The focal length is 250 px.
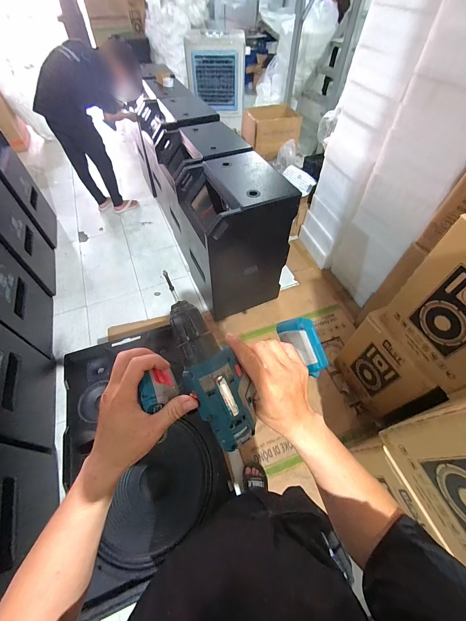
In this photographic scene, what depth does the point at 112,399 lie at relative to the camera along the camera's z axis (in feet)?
0.952

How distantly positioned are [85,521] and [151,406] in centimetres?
13.7

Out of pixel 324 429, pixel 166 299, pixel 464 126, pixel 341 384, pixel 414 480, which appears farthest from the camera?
pixel 166 299

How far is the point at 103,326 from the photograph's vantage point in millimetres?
1787

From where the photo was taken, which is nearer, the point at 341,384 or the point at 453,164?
the point at 453,164

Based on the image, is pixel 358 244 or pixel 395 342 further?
pixel 358 244

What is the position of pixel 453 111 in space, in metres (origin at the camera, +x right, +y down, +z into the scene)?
(0.915, -0.824, 1.057)

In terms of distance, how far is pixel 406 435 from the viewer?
77.9 cm

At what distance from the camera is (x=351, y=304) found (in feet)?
6.526

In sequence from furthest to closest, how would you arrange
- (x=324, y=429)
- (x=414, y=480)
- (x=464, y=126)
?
(x=464, y=126) → (x=414, y=480) → (x=324, y=429)

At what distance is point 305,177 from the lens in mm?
2101

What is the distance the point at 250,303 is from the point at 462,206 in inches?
46.81

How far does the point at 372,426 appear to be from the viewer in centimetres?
136.6

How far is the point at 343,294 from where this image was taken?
201.4 centimetres

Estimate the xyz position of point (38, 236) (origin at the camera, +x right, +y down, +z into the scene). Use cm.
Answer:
(-148.4, -56.5, 194.2)

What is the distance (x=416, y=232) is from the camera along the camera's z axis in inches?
51.97

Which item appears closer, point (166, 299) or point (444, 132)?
point (444, 132)

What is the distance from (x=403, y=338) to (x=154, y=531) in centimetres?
115.3

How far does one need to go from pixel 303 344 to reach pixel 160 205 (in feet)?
8.765

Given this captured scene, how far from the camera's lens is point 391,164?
52.71 inches

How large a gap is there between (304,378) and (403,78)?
5.113ft

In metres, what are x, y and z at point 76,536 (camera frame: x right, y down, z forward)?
(-0.168, 0.243, 0.275)

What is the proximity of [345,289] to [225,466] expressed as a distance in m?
1.611
